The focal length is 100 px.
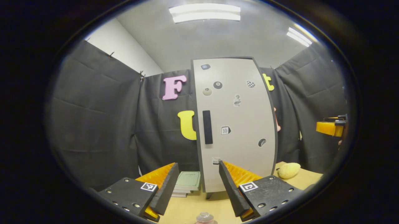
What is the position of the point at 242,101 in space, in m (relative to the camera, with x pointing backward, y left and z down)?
(-0.441, -0.206, -0.062)

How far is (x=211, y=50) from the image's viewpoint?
77.63 inches

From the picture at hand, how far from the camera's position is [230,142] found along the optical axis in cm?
41.5

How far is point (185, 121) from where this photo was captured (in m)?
1.008

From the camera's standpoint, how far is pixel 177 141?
970mm

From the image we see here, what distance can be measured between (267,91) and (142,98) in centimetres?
129.0

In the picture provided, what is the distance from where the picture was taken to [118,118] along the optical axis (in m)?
0.778

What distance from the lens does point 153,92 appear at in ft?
3.731

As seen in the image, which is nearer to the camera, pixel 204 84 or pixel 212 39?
pixel 204 84

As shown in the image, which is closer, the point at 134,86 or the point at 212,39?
the point at 134,86

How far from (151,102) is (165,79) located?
14.84 inches

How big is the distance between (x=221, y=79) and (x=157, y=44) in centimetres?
220.0

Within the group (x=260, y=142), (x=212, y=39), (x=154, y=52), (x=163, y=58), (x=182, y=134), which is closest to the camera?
(x=260, y=142)

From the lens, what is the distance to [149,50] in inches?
68.34

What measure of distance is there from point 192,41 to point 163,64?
47.16 inches

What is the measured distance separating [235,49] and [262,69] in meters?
1.135

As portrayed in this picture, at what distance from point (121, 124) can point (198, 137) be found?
0.879m

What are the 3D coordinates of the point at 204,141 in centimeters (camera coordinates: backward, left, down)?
(-43.9, -2.5, 15.0)

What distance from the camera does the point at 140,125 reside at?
1.014 metres

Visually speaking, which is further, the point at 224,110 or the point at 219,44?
the point at 219,44

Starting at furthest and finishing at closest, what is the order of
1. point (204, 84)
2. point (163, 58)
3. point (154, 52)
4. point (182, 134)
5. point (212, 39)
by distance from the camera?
point (163, 58) > point (154, 52) > point (212, 39) > point (182, 134) > point (204, 84)

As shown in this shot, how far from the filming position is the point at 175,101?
1094 mm

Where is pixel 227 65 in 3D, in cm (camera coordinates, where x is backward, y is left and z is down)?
(-50.7, -16.6, -32.5)
